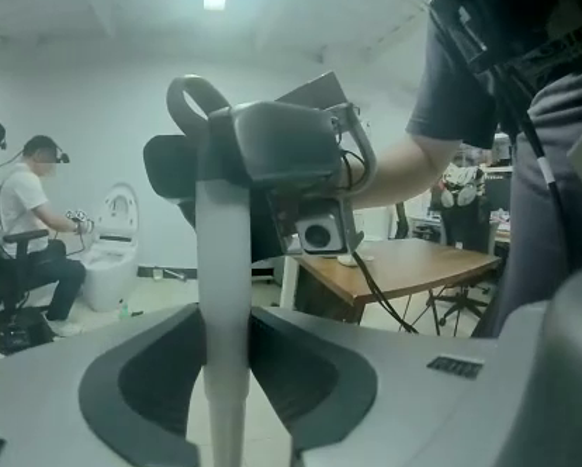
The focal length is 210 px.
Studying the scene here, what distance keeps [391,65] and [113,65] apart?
3.773 meters

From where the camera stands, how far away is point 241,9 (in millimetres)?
1426

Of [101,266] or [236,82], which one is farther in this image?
[236,82]

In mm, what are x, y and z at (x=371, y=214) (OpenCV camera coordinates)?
(1040, -220, 2797)

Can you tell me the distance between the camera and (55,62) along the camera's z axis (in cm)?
87.6

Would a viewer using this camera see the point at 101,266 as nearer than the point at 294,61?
Yes

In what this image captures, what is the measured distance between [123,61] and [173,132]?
1.076 m

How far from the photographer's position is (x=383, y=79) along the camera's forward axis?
8.509 feet

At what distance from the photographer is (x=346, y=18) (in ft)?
5.613

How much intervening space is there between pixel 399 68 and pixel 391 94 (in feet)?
1.476

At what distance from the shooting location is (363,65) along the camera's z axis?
7.926 feet

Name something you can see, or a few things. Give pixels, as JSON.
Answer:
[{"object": "pale handle", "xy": [225, 251]}]

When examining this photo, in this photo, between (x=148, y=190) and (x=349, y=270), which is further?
(x=148, y=190)

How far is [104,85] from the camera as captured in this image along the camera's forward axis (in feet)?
4.158

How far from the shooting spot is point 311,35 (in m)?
1.992

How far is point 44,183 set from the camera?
117.0 centimetres

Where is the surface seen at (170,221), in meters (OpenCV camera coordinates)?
(-1.204, -0.091, 1.914)

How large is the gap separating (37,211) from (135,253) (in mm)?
946
